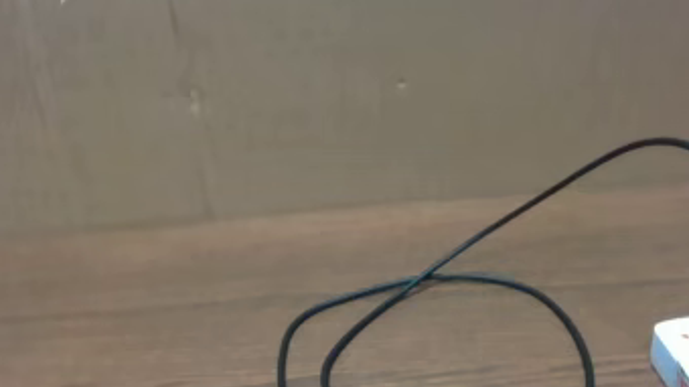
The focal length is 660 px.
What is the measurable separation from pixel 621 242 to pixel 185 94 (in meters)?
0.396

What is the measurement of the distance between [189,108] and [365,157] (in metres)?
0.171

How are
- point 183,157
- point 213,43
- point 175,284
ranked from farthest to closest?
1. point 183,157
2. point 213,43
3. point 175,284

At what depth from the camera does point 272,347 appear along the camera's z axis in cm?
43.6

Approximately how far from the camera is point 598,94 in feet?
1.953

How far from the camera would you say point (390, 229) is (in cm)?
58.3

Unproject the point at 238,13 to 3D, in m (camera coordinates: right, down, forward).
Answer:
(-0.094, -0.158, 0.583)

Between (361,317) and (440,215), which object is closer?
(361,317)

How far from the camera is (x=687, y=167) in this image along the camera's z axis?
2.006 ft

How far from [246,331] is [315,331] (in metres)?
0.050

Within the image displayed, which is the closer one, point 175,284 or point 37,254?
point 175,284

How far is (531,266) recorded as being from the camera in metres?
0.502

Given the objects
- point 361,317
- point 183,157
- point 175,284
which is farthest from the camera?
point 183,157

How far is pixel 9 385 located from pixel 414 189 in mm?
383

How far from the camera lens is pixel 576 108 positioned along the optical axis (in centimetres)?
60.0

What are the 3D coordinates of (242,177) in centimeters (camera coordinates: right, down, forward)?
(-10.0, -1.5, 63.7)

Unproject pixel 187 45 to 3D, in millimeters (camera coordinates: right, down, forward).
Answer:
(-142, -133, 595)

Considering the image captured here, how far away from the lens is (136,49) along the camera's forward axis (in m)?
0.598

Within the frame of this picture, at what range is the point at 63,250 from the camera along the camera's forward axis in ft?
2.035

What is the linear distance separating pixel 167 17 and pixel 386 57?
0.198 metres

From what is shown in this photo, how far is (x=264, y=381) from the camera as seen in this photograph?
0.404m

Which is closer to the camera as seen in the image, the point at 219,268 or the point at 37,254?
the point at 219,268

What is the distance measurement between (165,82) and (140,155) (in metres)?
0.077
